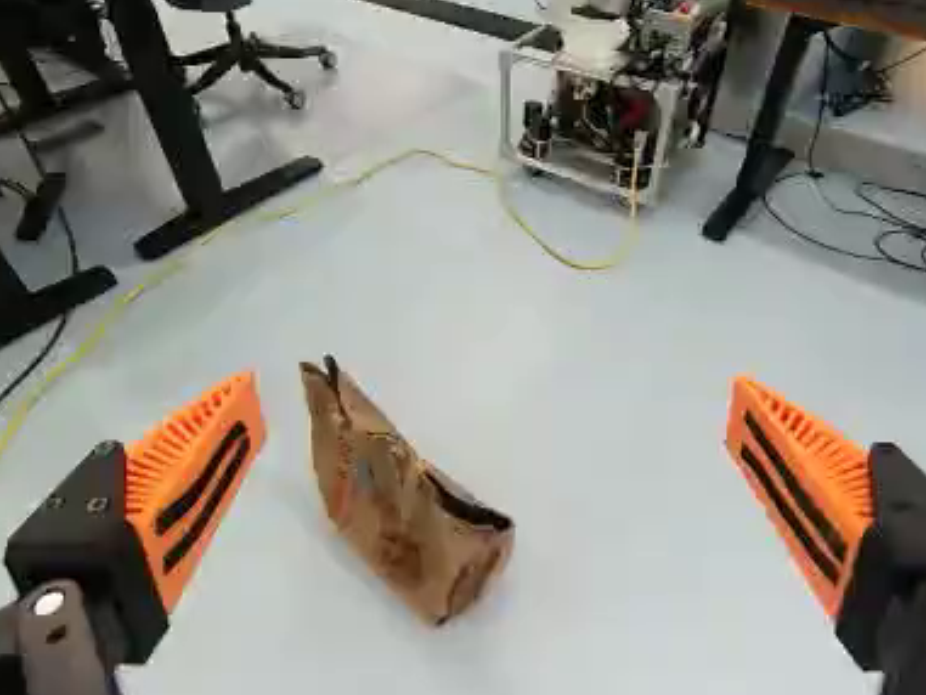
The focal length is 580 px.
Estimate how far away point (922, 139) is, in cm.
174.7
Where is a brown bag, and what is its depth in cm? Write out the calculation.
Pixel: (407, 518)
Edge pixels: (311, 428), (484, 584)
Apparent size = sqrt((484 - 311)^2 + (584 - 428)^2) = 233 px
Real size ≈ 33.8 cm
Distance = focal length * real size / apparent size = 580 * 33.8 / 233 = 84.1 cm
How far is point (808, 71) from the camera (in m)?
1.729
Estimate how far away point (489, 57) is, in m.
2.542
